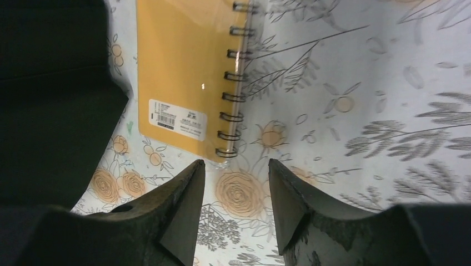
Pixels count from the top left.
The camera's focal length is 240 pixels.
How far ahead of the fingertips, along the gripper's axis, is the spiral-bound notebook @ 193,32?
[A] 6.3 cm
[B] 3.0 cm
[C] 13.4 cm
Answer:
A
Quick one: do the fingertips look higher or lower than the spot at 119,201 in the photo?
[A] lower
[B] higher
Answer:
B
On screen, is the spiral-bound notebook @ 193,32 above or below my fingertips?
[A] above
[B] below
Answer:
A
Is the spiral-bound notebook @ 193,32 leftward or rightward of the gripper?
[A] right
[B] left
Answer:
B
